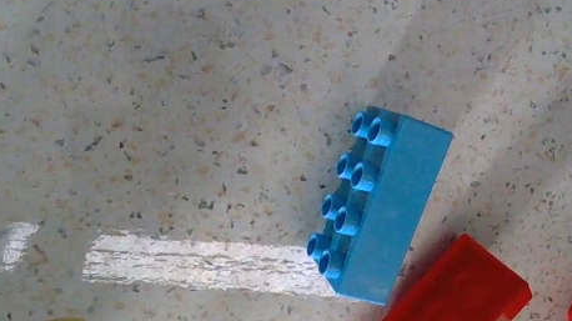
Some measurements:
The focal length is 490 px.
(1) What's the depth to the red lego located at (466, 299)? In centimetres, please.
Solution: ~18.6 cm
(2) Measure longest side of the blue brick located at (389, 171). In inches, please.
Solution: ~2.5 in
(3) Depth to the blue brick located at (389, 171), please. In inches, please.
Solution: ~6.2 in
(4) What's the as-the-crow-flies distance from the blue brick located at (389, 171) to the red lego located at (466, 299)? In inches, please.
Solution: ~2.6 in
